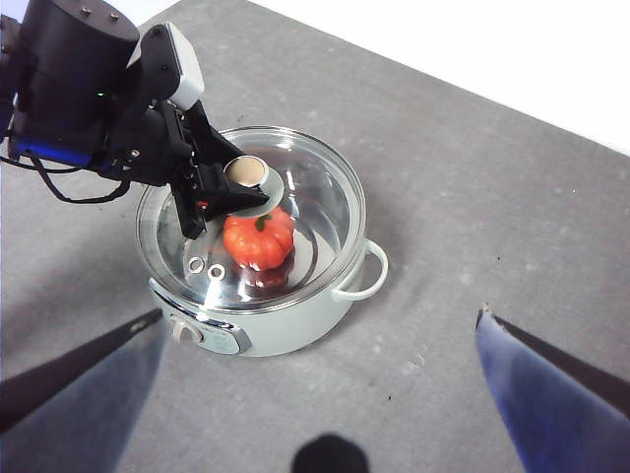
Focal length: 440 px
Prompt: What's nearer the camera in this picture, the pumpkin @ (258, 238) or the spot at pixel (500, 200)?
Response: the pumpkin @ (258, 238)

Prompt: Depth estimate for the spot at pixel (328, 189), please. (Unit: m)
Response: about 0.521 meters

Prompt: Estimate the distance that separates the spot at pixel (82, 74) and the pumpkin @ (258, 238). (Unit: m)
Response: about 0.244 meters

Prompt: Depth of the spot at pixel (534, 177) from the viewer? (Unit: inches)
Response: about 26.5 inches

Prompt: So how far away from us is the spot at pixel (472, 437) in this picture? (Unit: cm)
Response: about 47.3 centimeters

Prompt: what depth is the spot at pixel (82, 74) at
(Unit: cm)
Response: about 28.4 centimeters

